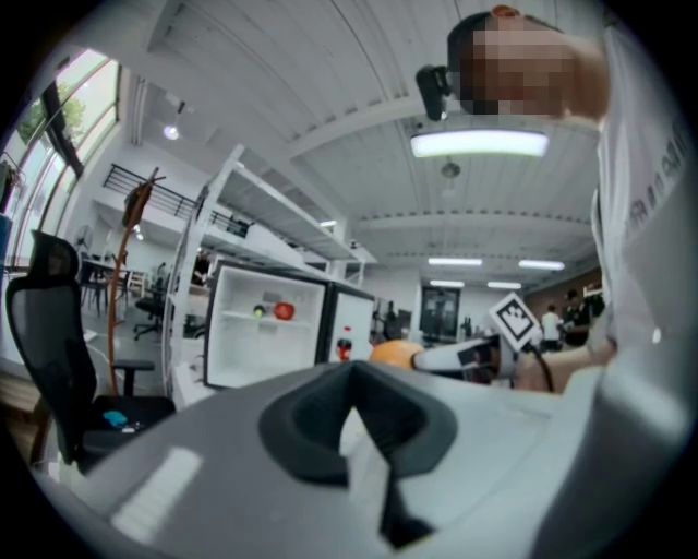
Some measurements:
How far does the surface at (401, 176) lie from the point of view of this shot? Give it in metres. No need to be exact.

1.87

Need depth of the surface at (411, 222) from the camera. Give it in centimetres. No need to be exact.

269

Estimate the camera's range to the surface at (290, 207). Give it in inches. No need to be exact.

46

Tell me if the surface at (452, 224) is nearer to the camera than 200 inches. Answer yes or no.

yes

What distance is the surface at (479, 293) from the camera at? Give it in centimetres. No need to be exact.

470

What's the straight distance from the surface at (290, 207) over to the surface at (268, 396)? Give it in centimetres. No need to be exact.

132

